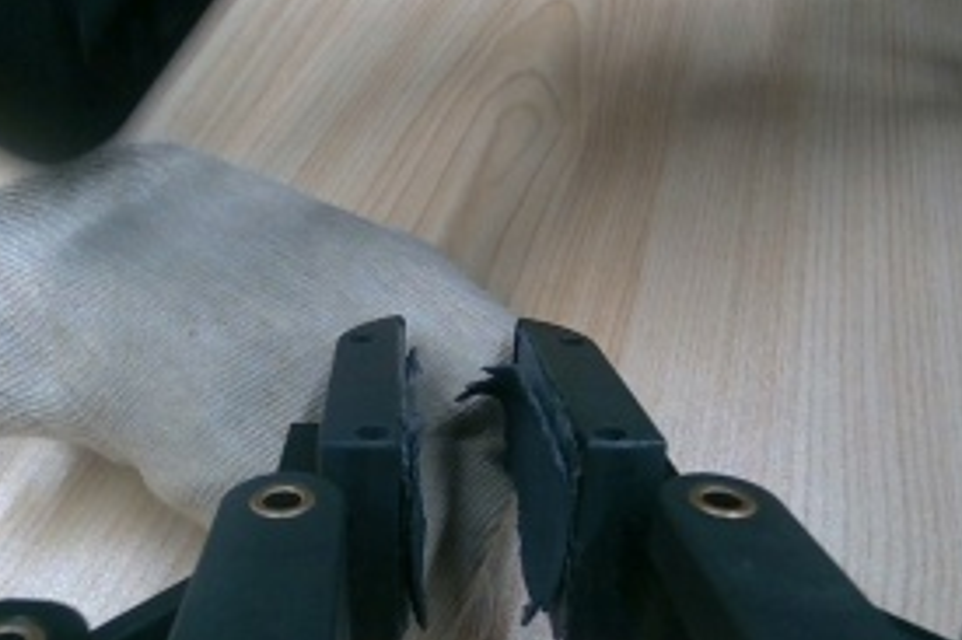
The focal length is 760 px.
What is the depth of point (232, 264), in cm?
10.7
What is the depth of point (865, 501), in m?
0.126
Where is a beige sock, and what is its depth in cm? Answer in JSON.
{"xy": [124, 302], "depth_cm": 10.1}
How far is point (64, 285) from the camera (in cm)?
10.0
